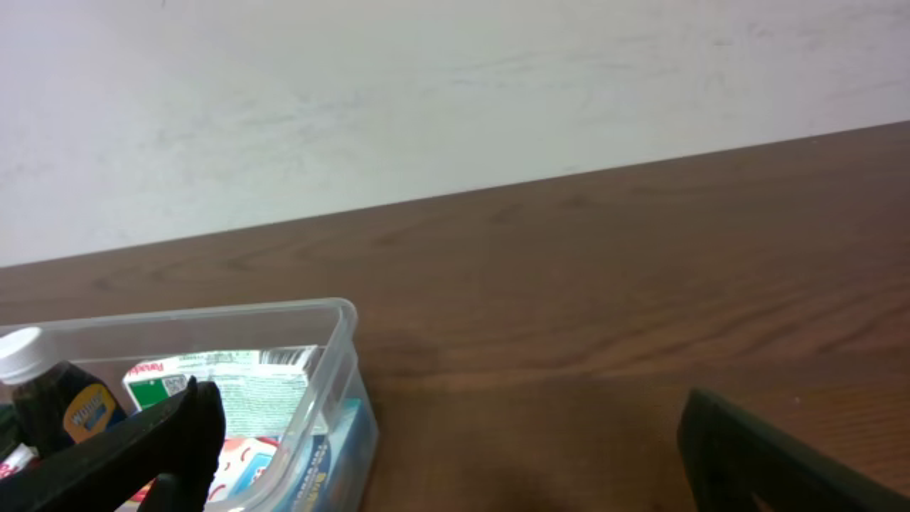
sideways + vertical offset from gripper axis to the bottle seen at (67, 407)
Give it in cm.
In the tool frame, pointing the fingers straight at the bottle seen at (67, 407) calls for a shift of 23.2 centimeters to the left and 12.8 centimeters down.

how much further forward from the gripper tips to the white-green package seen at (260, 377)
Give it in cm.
13.7 centimeters or so.

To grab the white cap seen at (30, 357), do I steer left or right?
From what I can see, left.

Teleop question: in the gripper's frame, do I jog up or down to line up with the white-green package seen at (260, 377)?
To aim directly at the white-green package seen at (260, 377), the end effector must shift, in its own frame, down.

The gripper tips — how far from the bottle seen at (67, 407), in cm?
The fingertips are 29.9 centimeters from the bottle seen at (67, 407).

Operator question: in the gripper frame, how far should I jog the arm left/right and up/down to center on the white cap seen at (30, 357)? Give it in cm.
The in-plane displacement from the gripper axis to the white cap seen at (30, 357) amounts to 24.1 centimeters to the left and 9.1 centimeters down.

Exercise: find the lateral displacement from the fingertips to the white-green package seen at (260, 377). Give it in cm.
Probably 10.9 centimeters to the left.

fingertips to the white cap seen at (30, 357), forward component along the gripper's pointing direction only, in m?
0.139 meters in the pointing direction.

